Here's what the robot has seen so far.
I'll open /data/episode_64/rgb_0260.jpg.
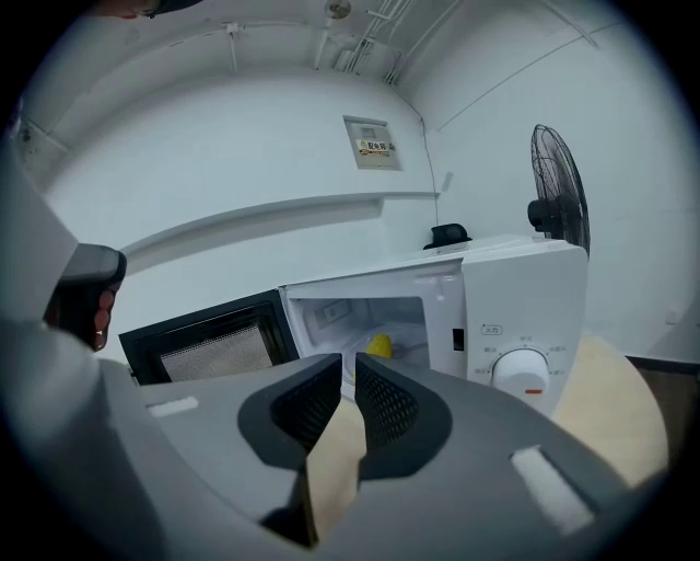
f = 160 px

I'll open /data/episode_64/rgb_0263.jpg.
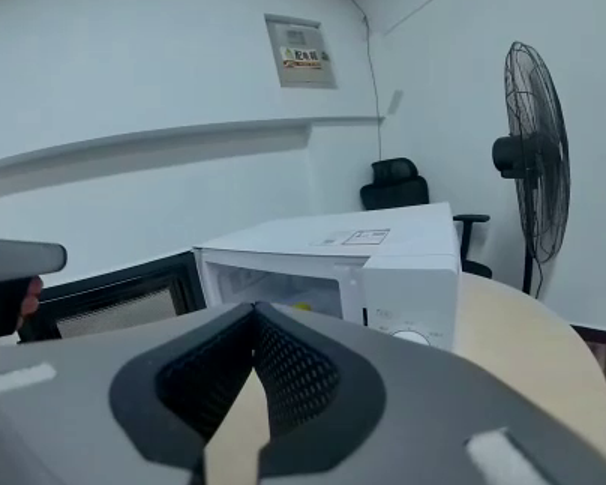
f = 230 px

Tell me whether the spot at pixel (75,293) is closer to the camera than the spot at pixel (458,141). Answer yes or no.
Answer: yes
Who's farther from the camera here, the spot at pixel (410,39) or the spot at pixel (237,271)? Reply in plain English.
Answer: The spot at pixel (410,39) is more distant.
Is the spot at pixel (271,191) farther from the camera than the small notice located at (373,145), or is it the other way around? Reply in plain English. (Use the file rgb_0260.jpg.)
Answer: The small notice located at (373,145), I'd say.
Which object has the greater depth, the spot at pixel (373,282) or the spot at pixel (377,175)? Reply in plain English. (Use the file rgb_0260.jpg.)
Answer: The spot at pixel (377,175) is further away.
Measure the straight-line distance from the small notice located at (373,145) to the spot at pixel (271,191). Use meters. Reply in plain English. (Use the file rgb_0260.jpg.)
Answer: 0.947 metres or so.
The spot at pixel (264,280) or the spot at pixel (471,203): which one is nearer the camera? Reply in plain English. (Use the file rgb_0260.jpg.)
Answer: I'd say the spot at pixel (264,280).
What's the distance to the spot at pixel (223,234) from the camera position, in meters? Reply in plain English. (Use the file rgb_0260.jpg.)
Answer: 0.916 metres, roughly.
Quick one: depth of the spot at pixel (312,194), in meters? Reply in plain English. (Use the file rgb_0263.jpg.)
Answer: It's roughly 1.457 metres from the lens.
